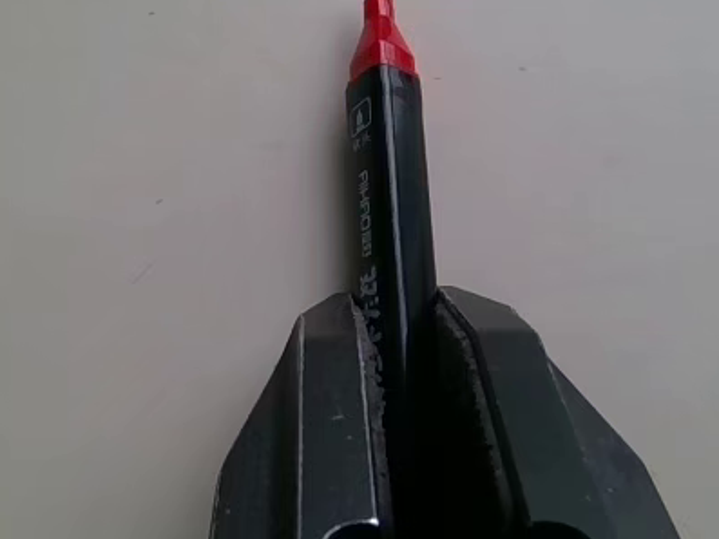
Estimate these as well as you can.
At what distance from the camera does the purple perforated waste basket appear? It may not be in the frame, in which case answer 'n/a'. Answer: n/a
At which pixel can you see the marker, and how far away, in inches? It may not be in the frame, in which case answer 'n/a'. Answer: (386, 187), 4.0 in
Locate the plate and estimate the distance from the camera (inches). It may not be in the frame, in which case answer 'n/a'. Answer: n/a
